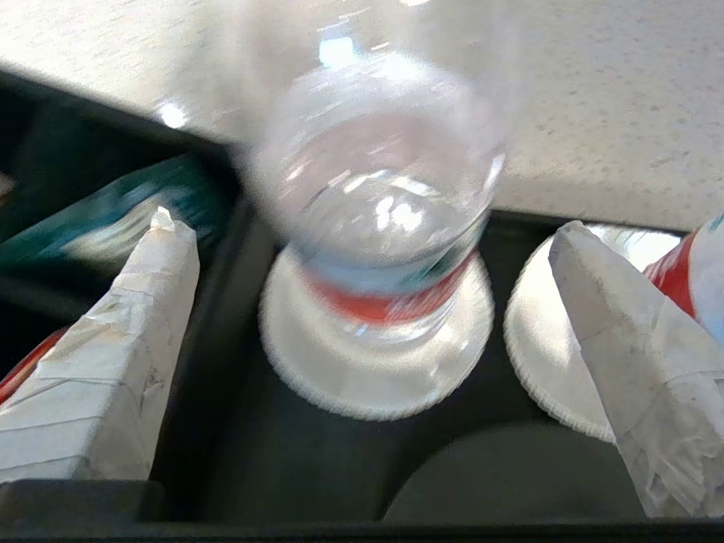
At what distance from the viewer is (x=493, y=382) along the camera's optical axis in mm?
187

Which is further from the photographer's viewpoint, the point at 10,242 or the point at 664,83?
the point at 664,83

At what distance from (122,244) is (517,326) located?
14.6 cm

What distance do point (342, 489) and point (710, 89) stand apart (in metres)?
0.27

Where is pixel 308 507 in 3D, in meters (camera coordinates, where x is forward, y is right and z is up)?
(0.174, -0.019, -0.086)

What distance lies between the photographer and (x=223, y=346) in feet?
0.54

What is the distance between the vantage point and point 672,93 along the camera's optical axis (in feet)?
0.85

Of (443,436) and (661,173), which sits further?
(661,173)

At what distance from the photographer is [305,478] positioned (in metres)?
0.18

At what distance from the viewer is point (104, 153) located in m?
0.17

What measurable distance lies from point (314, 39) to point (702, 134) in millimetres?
213

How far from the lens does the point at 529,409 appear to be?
18.3 centimetres

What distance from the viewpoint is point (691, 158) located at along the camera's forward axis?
0.24 m

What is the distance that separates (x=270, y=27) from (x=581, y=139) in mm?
191

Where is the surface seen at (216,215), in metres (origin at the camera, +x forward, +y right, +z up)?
(0.163, -0.050, 0.019)

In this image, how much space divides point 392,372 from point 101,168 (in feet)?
0.43

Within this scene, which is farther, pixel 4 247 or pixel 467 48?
pixel 467 48

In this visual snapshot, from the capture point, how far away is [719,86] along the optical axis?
0.26 metres

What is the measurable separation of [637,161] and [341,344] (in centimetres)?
17.4

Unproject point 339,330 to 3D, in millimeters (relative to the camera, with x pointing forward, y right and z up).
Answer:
(188, -9, -23)

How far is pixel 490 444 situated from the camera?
0.573 ft
